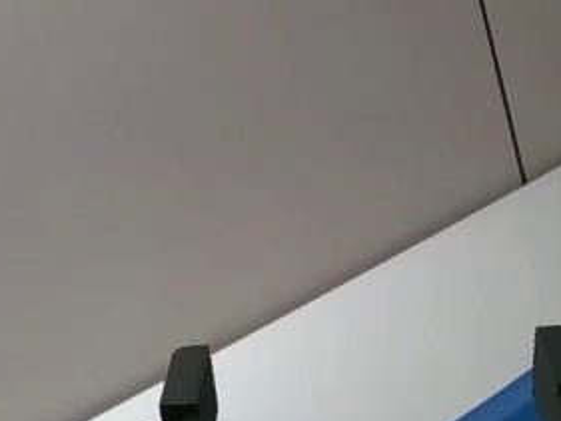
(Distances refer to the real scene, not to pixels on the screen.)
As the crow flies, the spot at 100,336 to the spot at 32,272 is 0.06 m.
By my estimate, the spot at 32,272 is 0.49 m from the camera.
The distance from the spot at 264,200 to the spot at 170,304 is 0.09 m.
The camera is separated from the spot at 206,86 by 0.50 m.
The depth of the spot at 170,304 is 0.53 m.
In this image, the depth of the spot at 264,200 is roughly 0.54 m.
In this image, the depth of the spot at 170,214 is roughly 0.51 m.
